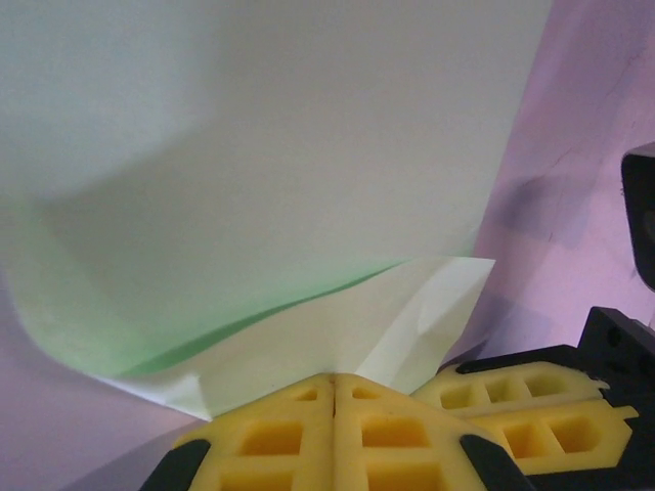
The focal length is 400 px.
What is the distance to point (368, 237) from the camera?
87 millimetres

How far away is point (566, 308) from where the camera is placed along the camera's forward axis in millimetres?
215

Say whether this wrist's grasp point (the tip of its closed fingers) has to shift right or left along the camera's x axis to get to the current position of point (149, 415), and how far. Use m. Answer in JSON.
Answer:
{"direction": "left", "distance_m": 0.031}

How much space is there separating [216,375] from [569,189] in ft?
0.50

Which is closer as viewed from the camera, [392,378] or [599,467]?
[599,467]

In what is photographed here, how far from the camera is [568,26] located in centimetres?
11.6

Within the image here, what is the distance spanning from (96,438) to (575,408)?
4.12 inches

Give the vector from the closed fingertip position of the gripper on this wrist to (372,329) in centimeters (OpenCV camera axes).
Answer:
(0.9, -1.4, 0.3)

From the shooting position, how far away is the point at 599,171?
0.18 m

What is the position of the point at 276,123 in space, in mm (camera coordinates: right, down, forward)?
(-8, -19, 63)

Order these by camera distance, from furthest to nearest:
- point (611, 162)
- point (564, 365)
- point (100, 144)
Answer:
point (611, 162), point (564, 365), point (100, 144)

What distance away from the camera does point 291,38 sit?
0.197 ft

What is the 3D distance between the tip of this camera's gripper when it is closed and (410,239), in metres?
0.04

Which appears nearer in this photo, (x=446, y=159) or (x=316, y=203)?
(x=316, y=203)

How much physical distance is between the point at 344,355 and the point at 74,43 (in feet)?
0.25

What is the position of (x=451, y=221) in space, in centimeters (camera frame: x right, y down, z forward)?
(3.3, -0.6, 10.7)

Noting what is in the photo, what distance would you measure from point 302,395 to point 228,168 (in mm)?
48

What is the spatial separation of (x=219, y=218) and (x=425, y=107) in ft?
0.17

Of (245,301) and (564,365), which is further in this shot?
(564,365)

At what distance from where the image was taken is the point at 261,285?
72mm

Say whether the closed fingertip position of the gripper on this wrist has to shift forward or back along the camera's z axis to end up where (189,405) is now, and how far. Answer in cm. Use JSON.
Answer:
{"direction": "back", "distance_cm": 2.4}

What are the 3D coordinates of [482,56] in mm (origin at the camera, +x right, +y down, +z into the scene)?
(36, -44, 93)

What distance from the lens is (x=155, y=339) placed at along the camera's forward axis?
0.06m

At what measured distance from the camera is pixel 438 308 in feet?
0.37

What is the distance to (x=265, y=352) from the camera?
0.252 ft

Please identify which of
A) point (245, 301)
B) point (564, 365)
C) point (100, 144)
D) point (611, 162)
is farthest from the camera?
point (611, 162)
